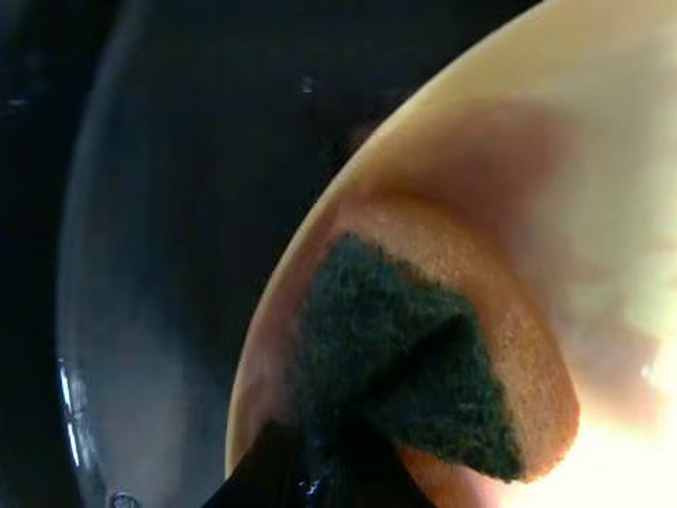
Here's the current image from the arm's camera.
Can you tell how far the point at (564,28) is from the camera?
Roughly 0.082 m.

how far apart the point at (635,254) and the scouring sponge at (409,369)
Roughly 0.050 m.

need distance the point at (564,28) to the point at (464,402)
Roughly 0.070 m.

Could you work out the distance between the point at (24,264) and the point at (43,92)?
Roughly 0.034 m.

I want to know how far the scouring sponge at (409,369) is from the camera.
Roughly 0.088 m.

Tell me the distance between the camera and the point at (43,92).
Roughly 0.085 m.

